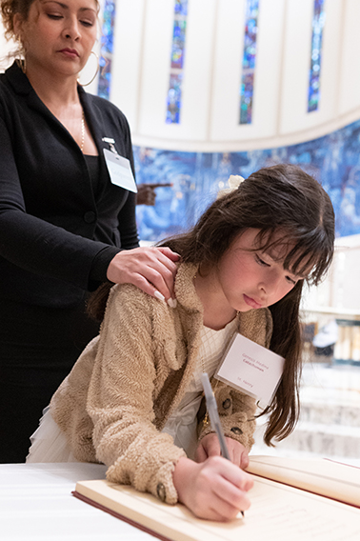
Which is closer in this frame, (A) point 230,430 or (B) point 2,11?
(A) point 230,430

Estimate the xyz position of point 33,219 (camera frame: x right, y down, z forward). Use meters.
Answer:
(-0.28, -0.10, 1.06)

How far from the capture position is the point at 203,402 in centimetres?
111

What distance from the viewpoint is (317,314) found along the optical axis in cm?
582

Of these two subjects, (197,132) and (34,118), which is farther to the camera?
(197,132)

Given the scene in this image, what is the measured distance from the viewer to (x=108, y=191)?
4.51ft

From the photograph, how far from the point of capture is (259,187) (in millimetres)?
1019

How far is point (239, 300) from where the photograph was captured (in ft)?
3.24

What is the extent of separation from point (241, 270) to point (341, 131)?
8.66 metres

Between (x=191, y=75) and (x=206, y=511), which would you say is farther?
(x=191, y=75)

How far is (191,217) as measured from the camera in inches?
46.2

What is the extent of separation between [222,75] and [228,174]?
6.11 ft

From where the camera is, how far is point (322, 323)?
228 inches

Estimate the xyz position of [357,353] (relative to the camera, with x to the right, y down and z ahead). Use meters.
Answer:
(1.85, 0.87, 5.79)

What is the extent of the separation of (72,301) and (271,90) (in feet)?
32.1

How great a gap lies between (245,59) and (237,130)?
4.55 feet

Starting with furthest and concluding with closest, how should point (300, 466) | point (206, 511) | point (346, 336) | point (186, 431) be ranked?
1. point (346, 336)
2. point (186, 431)
3. point (300, 466)
4. point (206, 511)

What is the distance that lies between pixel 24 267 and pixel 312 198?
0.56 meters

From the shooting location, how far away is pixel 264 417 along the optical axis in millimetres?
3819

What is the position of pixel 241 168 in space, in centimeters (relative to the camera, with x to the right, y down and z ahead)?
(116, -194, 1059)

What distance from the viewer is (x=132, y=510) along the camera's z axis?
0.64 m

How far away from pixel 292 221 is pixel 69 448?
0.58 m

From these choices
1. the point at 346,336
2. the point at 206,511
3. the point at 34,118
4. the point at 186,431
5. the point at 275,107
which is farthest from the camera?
the point at 275,107
